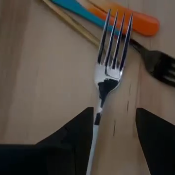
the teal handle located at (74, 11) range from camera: 14.9 centimeters
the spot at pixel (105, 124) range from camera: 13.3 centimeters
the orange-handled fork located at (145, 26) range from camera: 14.2 centimeters
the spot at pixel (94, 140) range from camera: 13.0 centimeters
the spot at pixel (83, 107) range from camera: 13.7 centimeters
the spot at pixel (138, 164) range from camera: 12.6 centimeters
